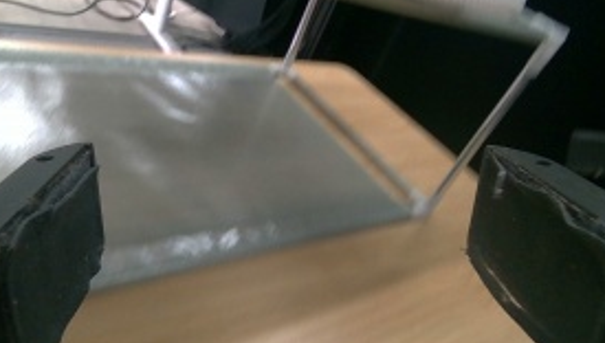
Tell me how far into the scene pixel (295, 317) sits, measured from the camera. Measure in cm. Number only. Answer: 31.2
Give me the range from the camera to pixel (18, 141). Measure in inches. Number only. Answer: 12.7
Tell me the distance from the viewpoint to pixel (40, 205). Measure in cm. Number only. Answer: 7.4
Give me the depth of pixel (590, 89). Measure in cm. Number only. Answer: 113.1
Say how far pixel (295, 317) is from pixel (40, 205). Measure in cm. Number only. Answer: 25.7
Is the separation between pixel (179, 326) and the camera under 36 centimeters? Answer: yep
